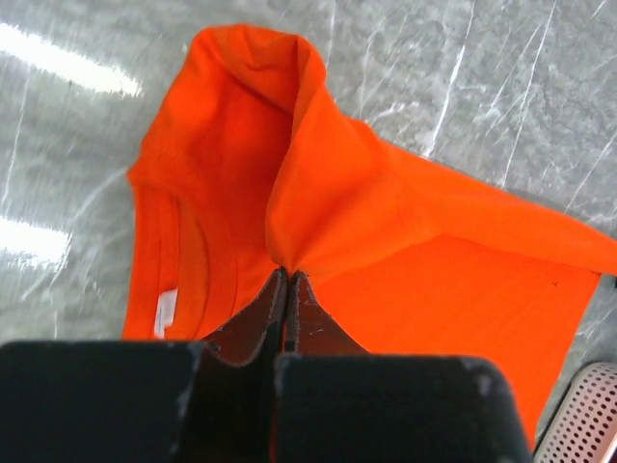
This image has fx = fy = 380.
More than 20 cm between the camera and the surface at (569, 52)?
Yes.
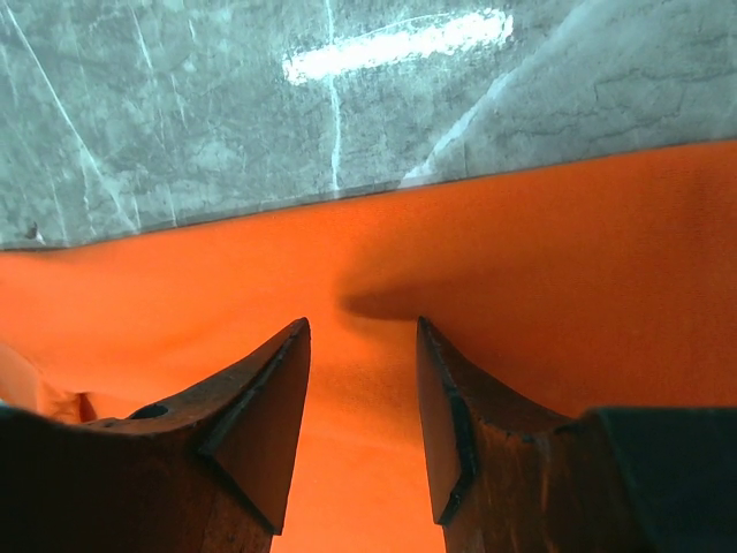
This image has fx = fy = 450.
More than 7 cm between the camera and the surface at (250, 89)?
Yes.
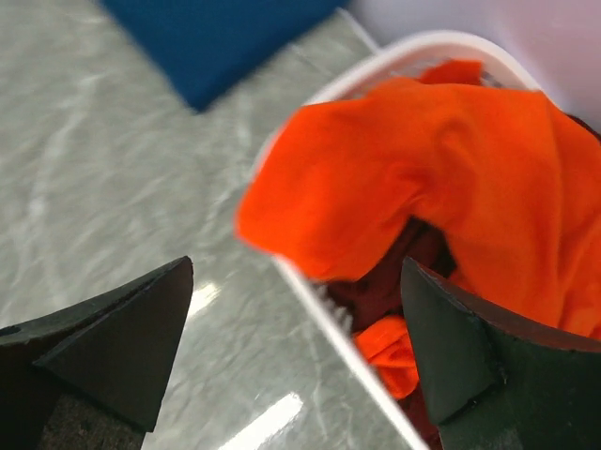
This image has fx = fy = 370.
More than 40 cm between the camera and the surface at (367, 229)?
No.
